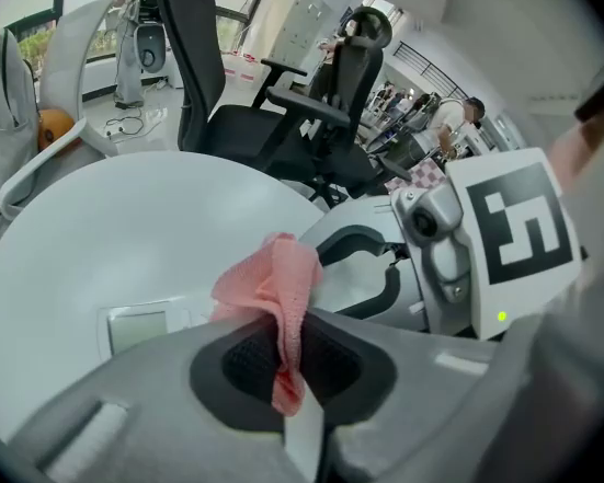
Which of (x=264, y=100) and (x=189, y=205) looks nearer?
(x=189, y=205)

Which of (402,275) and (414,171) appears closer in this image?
(402,275)

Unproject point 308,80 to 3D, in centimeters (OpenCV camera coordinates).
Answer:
(18.6, -300.7, 230.5)

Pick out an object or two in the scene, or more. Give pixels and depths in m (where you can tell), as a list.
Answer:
- black office chair (192, 61)
- small flat rectangle (144, 326)
- pink cloth (273, 291): 0.092 m

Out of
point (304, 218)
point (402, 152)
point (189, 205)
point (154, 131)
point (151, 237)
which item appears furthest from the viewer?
point (402, 152)

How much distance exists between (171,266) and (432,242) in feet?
0.63

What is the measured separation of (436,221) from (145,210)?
23.2cm

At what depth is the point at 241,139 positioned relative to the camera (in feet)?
1.76

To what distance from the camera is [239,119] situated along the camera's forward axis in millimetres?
601

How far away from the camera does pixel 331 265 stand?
7.87 inches

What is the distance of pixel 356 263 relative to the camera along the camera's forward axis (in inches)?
8.73

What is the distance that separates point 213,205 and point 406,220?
176mm

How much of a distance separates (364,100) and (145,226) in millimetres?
722

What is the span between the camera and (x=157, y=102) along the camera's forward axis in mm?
959

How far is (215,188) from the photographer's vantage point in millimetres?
169

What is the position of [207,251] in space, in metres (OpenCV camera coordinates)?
(-0.087, 0.010, 0.139)

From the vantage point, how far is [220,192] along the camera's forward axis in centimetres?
17.1

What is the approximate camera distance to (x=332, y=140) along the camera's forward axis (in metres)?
0.69
